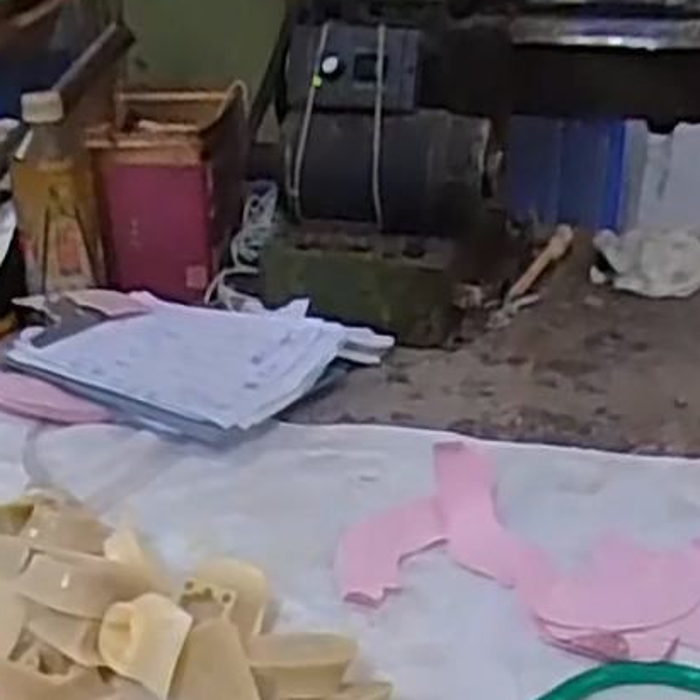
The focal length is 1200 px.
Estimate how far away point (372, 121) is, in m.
0.854
